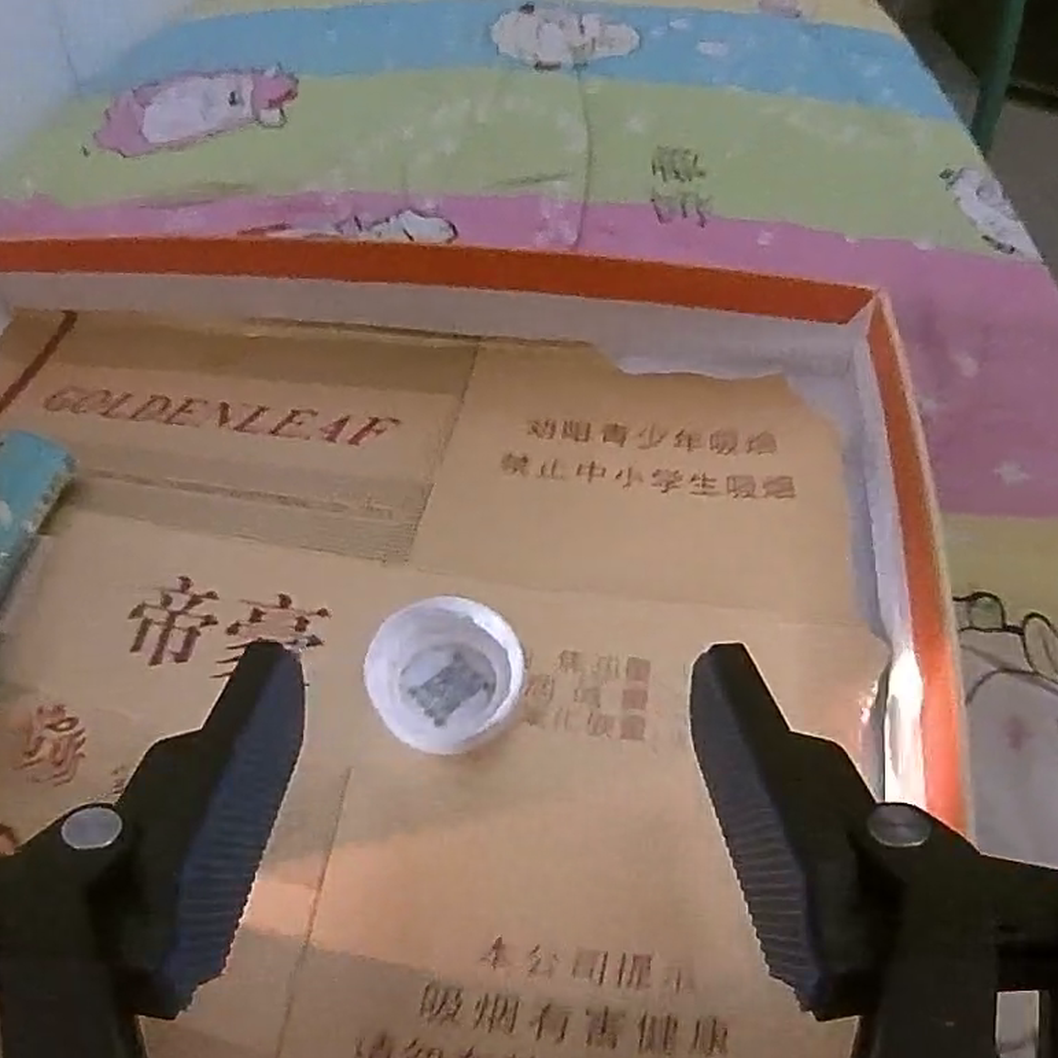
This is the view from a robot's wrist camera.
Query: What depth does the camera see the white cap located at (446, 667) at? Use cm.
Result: 16.4
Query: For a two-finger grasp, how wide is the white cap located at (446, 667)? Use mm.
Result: 31
